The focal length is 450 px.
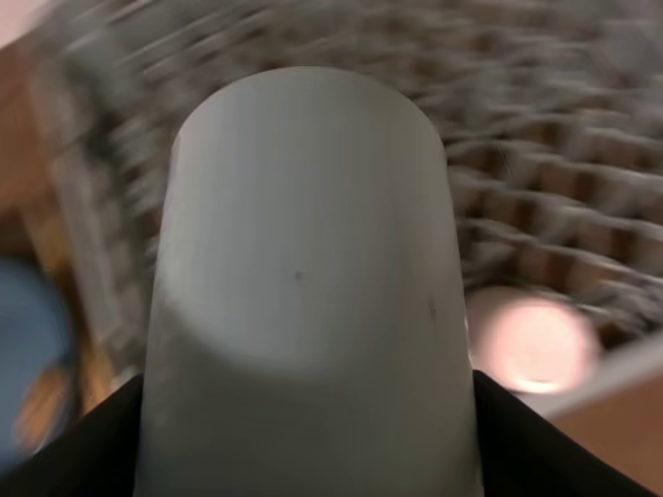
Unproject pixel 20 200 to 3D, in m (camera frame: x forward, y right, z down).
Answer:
(0.470, -0.337, -0.052)

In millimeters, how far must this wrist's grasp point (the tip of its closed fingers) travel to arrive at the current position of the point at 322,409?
31

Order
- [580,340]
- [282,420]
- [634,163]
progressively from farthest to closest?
[634,163] > [580,340] > [282,420]

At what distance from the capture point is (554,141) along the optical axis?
0.38 metres

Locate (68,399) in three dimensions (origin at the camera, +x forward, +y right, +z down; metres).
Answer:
(0.386, -0.232, 0.134)

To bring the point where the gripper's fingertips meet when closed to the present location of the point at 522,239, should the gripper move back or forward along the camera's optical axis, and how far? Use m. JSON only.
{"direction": "forward", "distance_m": 0.267}

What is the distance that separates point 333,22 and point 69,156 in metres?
0.27

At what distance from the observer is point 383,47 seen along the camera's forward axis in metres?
0.41

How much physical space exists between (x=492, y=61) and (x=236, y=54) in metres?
0.25

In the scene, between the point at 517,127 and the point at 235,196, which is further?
the point at 517,127

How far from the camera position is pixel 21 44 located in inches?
20.83

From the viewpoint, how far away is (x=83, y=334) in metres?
0.41

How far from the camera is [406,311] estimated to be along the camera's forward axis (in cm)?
7.5

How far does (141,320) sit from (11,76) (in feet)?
1.29

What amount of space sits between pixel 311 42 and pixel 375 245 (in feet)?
1.35

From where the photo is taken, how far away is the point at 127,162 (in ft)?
1.44

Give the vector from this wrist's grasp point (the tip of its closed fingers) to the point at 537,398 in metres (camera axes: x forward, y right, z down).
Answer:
(0.228, 0.150, 0.072)

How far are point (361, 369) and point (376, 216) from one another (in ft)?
0.09

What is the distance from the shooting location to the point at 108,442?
7.7cm

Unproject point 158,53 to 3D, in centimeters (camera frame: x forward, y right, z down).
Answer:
(46.6, -18.4, -20.7)

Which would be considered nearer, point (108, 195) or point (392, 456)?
point (392, 456)

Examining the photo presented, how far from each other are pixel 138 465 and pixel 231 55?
44.5cm

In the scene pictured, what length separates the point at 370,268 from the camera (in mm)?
74

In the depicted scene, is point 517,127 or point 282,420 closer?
point 282,420

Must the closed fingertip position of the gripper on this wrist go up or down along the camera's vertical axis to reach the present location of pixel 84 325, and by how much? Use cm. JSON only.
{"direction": "down", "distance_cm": 3.8}

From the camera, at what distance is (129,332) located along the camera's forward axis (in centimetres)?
32.3

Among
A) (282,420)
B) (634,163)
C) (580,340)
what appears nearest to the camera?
(282,420)
